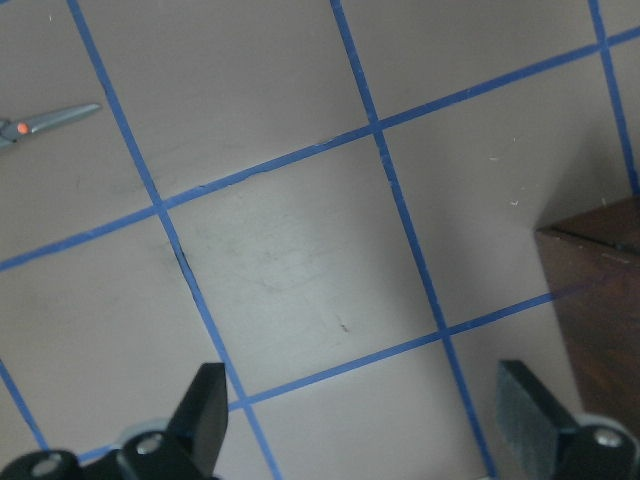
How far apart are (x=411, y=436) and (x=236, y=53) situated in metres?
0.463

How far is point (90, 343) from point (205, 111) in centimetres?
28.9

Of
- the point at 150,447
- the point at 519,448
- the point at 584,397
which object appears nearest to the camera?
the point at 150,447

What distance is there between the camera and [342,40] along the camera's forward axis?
0.472m

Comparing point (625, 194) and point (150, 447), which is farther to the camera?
point (625, 194)

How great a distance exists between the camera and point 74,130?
489mm

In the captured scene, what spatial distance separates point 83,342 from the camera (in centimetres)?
52.0

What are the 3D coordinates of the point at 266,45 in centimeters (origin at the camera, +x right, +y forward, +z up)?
(-5.9, 47.3, 19.8)

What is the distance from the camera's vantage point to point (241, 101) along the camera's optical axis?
48.1cm

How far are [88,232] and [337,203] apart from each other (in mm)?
273

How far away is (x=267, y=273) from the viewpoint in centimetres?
50.7

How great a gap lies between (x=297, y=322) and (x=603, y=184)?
0.361 metres

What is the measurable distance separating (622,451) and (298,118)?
43.1 centimetres

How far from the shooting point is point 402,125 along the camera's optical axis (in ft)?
1.588

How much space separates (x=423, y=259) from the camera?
50.5 cm

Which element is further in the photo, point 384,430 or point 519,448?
point 384,430

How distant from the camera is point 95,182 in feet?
1.628

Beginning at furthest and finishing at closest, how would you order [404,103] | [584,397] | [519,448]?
1. [584,397]
2. [404,103]
3. [519,448]

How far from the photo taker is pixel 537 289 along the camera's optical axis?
1.676ft

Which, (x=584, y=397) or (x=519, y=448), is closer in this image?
(x=519, y=448)

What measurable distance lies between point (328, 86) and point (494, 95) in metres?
0.172

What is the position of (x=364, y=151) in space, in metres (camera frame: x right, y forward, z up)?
(0.042, 0.487, 0.092)

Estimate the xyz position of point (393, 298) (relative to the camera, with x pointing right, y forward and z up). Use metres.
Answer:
(0.076, 0.511, -0.066)
